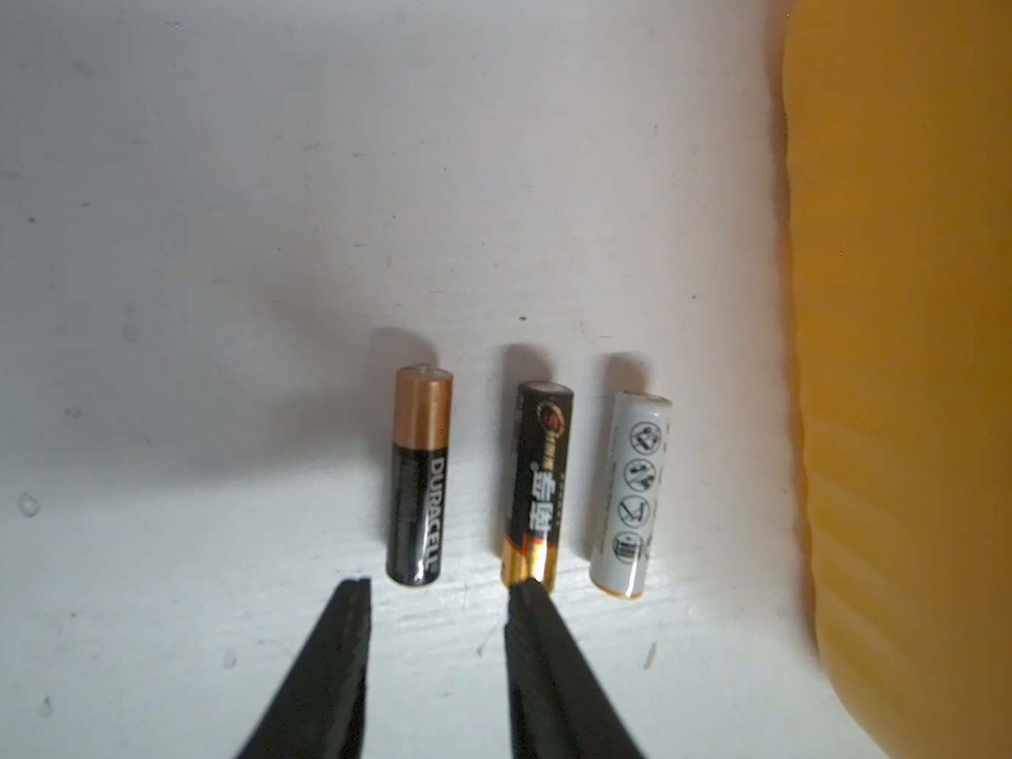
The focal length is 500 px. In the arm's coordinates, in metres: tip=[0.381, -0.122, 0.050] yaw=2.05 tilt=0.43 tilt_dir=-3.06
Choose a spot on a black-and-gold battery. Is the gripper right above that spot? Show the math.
Black-and-gold battery: pixel (538, 481)
Spot straight below the gripper: (425, 532)
Gap right in the picture ~ 0.028 m
Gap up in the picture ~ 0.010 m
Picture right, in the arm's axes = (cos(yaw), sin(yaw)) = (cos(2.05), sin(2.05)) = (-0.461, 0.887)
Picture up, in the arm's axes = (-sin(yaw), cos(yaw)) = (-0.887, -0.461)
Move = gap right * picture right + gap up * picture up = 0.028 * (-0.461, 0.887) + 0.010 * (-0.887, -0.461) = (-0.022, 0.020) m
Goal = tip + move = (0.381, -0.122) + (-0.022, 0.020) = (0.359, -0.102) m
Length of the move = sqrt((-0.022)**2 + 0.020**2) = 0.030 m
Lined up (within 0.02 m)? 0.030 >= 0.02, so no
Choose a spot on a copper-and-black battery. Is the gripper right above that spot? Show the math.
Copper-and-black battery: pixel (418, 488)
Spot straight below the gripper: (425, 532)
Gap right in the picture ~ -0.001 m
Gap up in the picture ~ 0.011 m
Picture right, in the arm's axes = (cos(yaw), sin(yaw)) = (cos(2.05), sin(2.05)) = (-0.461, 0.887)
Picture up, in the arm's axes = (-sin(yaw), cos(yaw)) = (-0.887, -0.461)
Move = gap right * picture right + gap up * picture up = -0.001 * (-0.461, 0.887) + 0.011 * (-0.887, -0.461) = (-0.009, -0.006) m
Goal = tip + move = (0.381, -0.122) + (-0.009, -0.006) = (0.372, -0.128) m
Length of the move = sqrt((-0.009)**2 + (-0.006)**2) = 0.011 m
Lined up (within 0.02 m)? 0.011 < 0.02, so yes
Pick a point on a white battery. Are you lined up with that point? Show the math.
White battery: pixel (632, 492)
Spot straight below the gripper: (425, 532)
Gap right in the picture ~ 0.053 m
Gap up in the picture ~ 0.006 m
Picture right, in the arm's axes = (cos(yaw), sin(yaw)) = (cos(2.05), sin(2.05)) = (-0.461, 0.887)
Picture up, in the arm's axes = (-sin(yaw), cos(yaw)) = (-0.887, -0.461)
Move = gap right * picture right + gap up * picture up = 0.053 * (-0.461, 0.887) + 0.006 * (-0.887, -0.461) = (-0.030, 0.044) m
Goal = tip + move = (0.381, -0.122) + (-0.030, 0.044) = (0.351, -0.078) m
Length of the move = sqrt((-0.030)**2 + 0.044**2) = 0.053 m
Lined up (within 0.02 m)? 0.053 >= 0.02, so no
